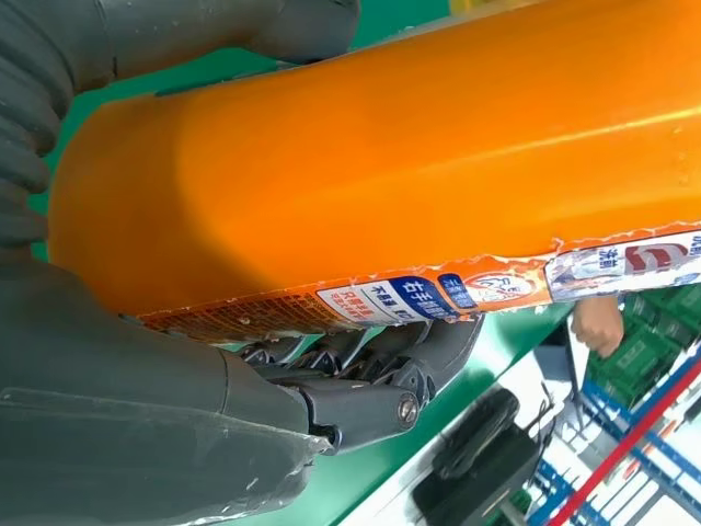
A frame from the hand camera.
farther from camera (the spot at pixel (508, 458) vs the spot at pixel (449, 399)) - The spot at pixel (508, 458)
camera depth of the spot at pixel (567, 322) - 31.9 inches
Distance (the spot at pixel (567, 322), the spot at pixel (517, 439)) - 9.8 inches
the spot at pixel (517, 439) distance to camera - 34.6 inches
